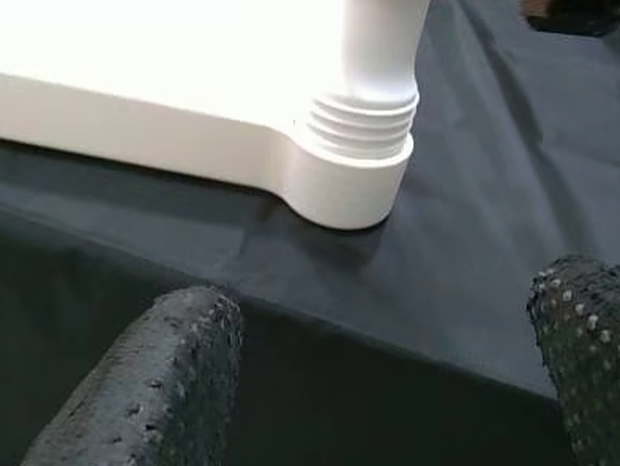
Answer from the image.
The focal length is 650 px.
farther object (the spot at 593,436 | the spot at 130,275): The spot at 130,275
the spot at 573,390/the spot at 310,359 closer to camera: The spot at 573,390
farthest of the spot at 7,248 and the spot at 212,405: The spot at 7,248
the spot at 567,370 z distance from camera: 88 millimeters
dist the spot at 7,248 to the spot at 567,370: 262 millimeters
